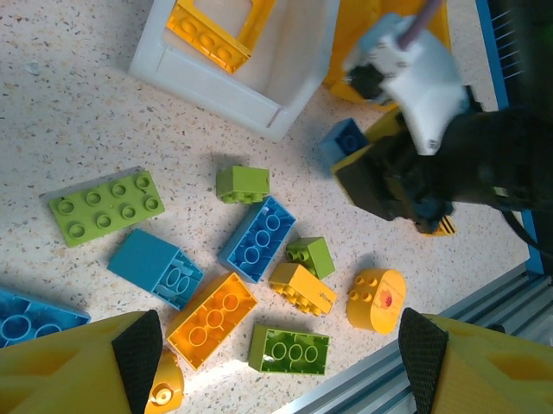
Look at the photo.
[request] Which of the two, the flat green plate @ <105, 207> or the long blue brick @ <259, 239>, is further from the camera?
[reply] The long blue brick.
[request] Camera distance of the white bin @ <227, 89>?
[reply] 241 mm.
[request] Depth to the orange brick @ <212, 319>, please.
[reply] 239 mm.
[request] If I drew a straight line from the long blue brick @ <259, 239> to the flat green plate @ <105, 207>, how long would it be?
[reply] 113 mm.
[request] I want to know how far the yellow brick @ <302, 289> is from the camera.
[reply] 267 mm.
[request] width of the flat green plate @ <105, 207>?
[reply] 32 mm.
